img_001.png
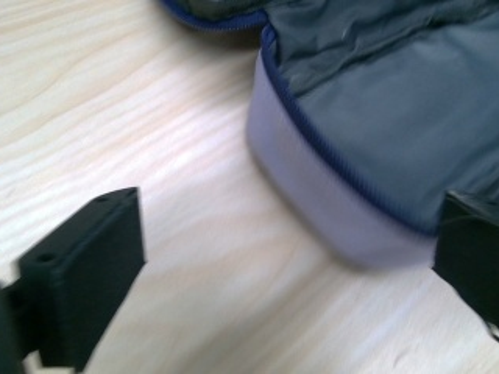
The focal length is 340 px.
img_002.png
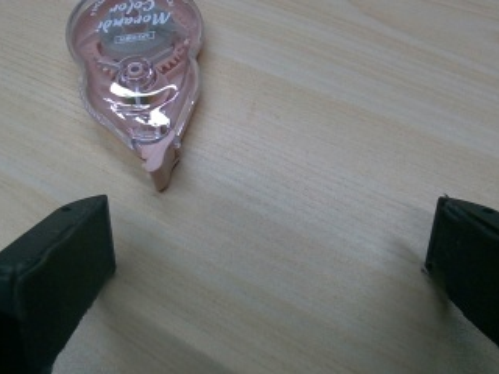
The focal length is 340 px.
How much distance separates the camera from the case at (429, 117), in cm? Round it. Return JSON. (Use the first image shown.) {"answer_cm": 17}
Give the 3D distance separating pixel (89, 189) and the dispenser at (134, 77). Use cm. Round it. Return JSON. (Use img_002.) {"answer_cm": 4}
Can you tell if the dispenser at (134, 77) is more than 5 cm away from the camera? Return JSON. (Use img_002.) {"answer": true}
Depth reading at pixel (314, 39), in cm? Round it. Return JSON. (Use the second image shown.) {"answer_cm": 14}
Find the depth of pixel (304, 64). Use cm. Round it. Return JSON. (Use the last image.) {"answer_cm": 14}
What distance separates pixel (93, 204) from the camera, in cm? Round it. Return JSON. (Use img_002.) {"answer_cm": 8}
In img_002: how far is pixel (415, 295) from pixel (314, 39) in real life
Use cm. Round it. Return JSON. {"answer_cm": 11}
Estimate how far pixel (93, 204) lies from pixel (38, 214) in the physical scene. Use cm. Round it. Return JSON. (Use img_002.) {"answer_cm": 4}
